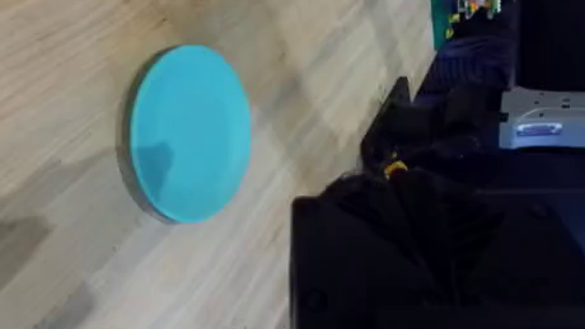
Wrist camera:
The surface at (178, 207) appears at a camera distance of 0.29 metres.
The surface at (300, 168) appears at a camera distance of 0.45 metres.
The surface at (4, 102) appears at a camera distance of 0.20 metres.
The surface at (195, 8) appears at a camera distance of 0.30 metres.
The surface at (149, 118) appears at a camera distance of 0.27 metres.
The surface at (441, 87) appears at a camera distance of 1.85 metres.
